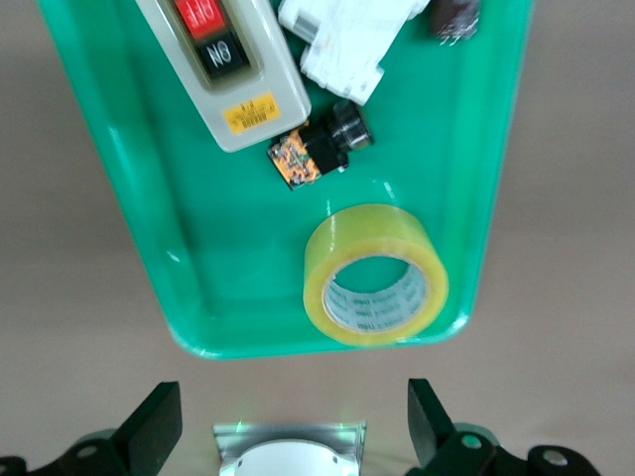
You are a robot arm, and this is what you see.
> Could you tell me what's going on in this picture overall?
A green tray sits on a plain brownish-grey surface, seen from above. It holds a roll of tape, a pale grey box with red and black buttons, a small dark part with an orange patterned side, and a few other items cut off at the top. Black gripper fingers show along the bottom edge.
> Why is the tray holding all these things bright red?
It isn't red; it's green.
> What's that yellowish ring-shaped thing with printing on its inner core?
It's a roll of tape.
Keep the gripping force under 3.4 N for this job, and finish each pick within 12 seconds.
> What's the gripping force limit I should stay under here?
The gripping force should stay under 3.4 N.
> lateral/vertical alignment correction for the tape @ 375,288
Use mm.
60 to the right and 3 up
